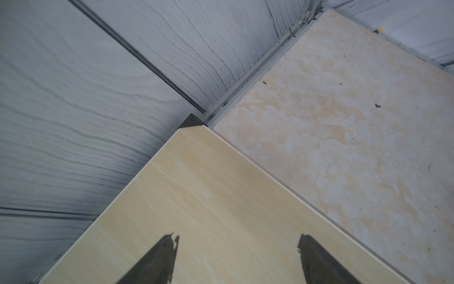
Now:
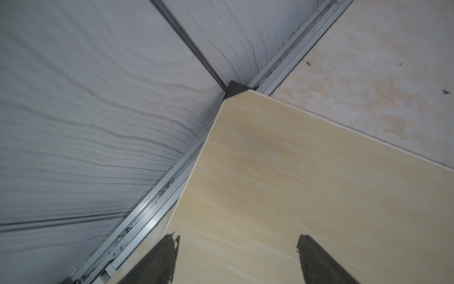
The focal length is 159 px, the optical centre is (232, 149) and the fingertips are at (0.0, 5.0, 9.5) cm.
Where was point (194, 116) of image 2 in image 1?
[162, 125]
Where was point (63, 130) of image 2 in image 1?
[29, 124]
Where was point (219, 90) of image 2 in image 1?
[186, 103]
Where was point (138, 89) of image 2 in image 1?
[100, 95]
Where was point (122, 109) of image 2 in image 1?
[85, 111]
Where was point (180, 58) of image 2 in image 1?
[138, 74]
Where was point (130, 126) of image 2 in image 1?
[95, 128]
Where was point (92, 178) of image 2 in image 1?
[57, 172]
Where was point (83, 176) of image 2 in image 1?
[48, 169]
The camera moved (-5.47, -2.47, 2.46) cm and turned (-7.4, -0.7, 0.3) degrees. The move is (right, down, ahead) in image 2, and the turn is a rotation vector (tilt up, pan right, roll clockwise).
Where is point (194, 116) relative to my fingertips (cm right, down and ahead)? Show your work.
In image 1: (162, 125)
Lens distortion: small
Without the rotation = (162, 125) rotated by (7.4, 0.7, -0.3) degrees = (162, 104)
Parallax in x = 162 - 194 = -32 px
Pixels from centre = 162 - 232 = -70 px
Depth = (focal length · move right - pixels from centre · move ahead) / parallax = (159 · (-5.47) - (-70) · 2.46) / (-32) = (-869.73 - (-172.2)) / (-32) = -697.53 / (-32) = 21.8 cm
Right of the camera ≈ -5.2 cm
Down from the camera ≈ -4.3 cm
From the fingertips = (right, down, depth) - fingertips = (-5.2, -4.3, 21.8) - (0.0, 5.0, 9.5) = (-5.2, -9.3, 12.3) cm
Would closing now pinch that exact spot? no
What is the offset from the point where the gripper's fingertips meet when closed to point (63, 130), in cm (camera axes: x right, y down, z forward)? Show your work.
In image 1: (29, 124)
Lens distortion: small
Without the rotation = (29, 124) rotated by (7.4, 0.7, -0.3) degrees = (28, 104)
Parallax in x = 28 - 63 = -35 px
Pixels from centre = 28 - 232 = -204 px
Depth = (focal length · move right - pixels from centre · move ahead) / parallax = (159 · (-5.47) - (-204) · 2.46) / (-35) = (-869.73 - (-501.84)) / (-35) = -367.89 / (-35) = 10.5 cm
Right of the camera = (x - centre x) · depth / focal length = (63 - 232) · 10.5 / 159 = -11.2 cm
Down from the camera = (y - centre y) · depth / focal length = (130 - 149) · 10.5 / 159 = -1.3 cm
From the fingertips = (right, down, depth) - fingertips = (-11.2, -1.3, 10.5) - (0.0, 5.0, 9.5) = (-11.2, -6.3, 1.0) cm
Would closing now pinch that exact spot? no
